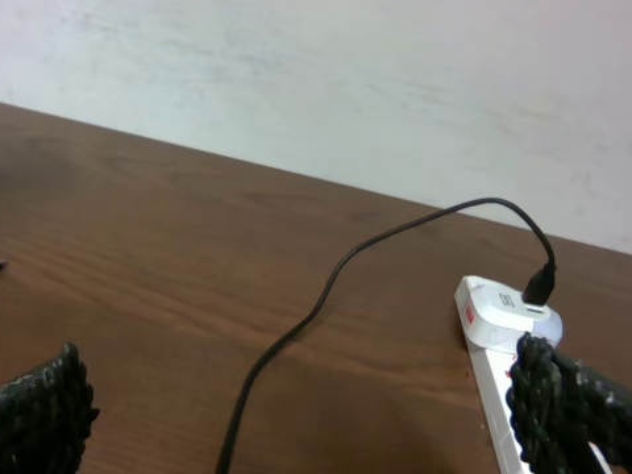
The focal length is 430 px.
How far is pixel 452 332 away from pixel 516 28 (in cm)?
37.1

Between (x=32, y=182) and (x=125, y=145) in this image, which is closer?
(x=32, y=182)

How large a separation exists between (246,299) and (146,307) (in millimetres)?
82

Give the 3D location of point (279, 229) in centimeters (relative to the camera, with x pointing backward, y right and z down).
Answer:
(-47.8, -4.1, -0.8)

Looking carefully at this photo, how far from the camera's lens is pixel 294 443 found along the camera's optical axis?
0.263 metres

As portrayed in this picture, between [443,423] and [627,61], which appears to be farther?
[627,61]

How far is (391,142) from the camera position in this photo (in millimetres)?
591

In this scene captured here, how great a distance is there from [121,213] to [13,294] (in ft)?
0.479

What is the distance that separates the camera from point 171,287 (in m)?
0.363

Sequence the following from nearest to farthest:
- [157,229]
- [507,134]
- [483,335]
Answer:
[483,335] → [157,229] → [507,134]

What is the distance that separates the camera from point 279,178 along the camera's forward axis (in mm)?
600

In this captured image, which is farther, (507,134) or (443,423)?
(507,134)

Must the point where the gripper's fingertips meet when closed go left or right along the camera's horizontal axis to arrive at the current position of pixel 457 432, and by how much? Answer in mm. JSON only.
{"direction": "right", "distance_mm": 101}

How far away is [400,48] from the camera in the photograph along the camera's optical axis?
0.533 meters

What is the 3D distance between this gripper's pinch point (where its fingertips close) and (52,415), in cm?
4.8

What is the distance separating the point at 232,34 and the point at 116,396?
0.459m

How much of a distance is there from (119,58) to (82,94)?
0.086 m

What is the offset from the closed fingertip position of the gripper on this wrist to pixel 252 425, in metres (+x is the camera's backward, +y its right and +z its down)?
(-0.172, -0.035, 0.084)

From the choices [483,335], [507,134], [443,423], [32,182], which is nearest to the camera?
[443,423]

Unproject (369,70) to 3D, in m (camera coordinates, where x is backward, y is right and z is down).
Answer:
(-0.550, 0.068, -0.213)

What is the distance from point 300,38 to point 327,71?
2.06 inches

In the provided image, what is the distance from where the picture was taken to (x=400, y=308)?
0.396 meters

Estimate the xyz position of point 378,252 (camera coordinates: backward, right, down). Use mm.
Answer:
(-474, 68, 17)

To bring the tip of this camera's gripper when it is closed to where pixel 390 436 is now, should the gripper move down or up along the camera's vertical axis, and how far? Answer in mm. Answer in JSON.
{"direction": "down", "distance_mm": 95}

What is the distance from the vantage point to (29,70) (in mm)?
597

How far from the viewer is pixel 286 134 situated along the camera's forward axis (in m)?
0.601

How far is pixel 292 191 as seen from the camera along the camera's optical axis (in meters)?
0.569
